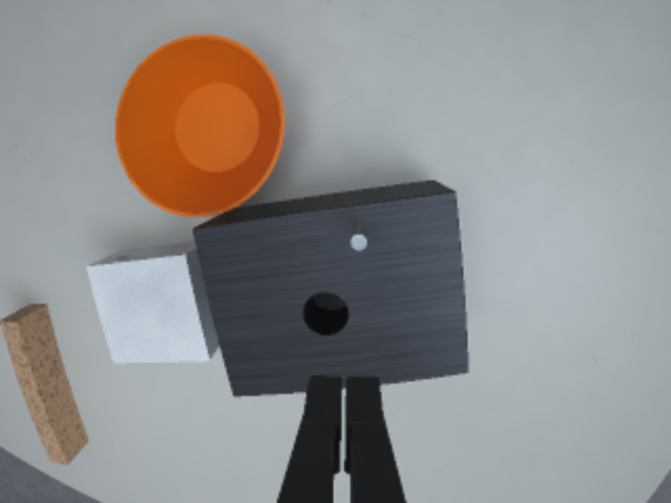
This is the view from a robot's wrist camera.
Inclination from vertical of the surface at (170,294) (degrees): 90 deg
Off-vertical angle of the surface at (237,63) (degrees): 29 deg
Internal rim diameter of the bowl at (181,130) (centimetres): 8.4 cm
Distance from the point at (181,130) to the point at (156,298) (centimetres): 9.2 cm
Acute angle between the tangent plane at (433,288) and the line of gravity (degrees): 90 deg
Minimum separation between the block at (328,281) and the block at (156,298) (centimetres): 1.6 cm
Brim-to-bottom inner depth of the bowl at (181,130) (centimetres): 3.3 cm
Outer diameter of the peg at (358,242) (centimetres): 0.6 cm
